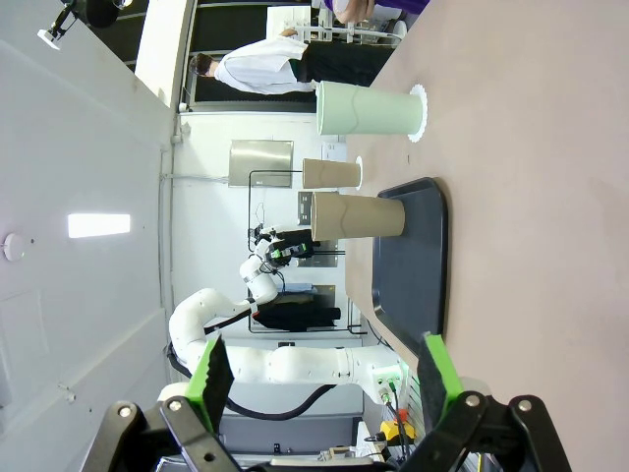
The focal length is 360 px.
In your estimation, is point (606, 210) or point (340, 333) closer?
point (606, 210)

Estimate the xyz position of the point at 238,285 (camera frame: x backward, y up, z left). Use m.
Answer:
(-4.207, -0.476, 0.979)

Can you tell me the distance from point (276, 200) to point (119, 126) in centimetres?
206.4

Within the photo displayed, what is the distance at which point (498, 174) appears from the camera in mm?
324

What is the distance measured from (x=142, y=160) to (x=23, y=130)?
1790 millimetres

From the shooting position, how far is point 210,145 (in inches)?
161.34

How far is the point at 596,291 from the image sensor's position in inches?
7.71

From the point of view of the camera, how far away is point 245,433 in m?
4.464

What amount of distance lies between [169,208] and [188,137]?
0.917 meters

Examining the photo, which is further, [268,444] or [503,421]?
[268,444]

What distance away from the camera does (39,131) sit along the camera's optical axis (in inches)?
61.83

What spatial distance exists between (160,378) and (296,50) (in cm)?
360.7

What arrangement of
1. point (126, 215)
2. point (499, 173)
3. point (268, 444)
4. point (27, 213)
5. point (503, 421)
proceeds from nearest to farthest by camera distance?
point (503, 421) < point (499, 173) < point (27, 213) < point (126, 215) < point (268, 444)

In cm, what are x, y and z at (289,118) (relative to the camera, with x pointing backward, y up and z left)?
(-420.5, 157.3, 37.2)

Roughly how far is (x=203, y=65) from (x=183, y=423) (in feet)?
8.689

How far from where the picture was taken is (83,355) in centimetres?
212.5

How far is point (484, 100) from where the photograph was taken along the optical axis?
1.105ft

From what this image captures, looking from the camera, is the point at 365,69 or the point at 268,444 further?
the point at 268,444

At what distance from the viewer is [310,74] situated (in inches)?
87.71

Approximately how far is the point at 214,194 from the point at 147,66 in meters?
1.868

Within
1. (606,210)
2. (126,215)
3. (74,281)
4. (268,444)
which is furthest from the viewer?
(268,444)

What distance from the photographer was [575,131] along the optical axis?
21.0 cm

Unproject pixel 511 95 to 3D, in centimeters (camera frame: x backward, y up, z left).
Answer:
(-28.7, 14.4, -18.4)
